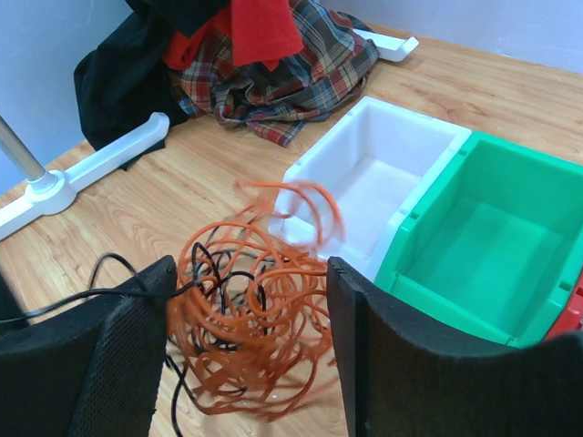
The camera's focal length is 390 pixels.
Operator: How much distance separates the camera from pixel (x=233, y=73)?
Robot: 0.546 m
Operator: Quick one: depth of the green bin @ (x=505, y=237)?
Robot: 0.397 m
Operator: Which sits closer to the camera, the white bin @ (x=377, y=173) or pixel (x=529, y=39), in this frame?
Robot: The white bin @ (x=377, y=173)
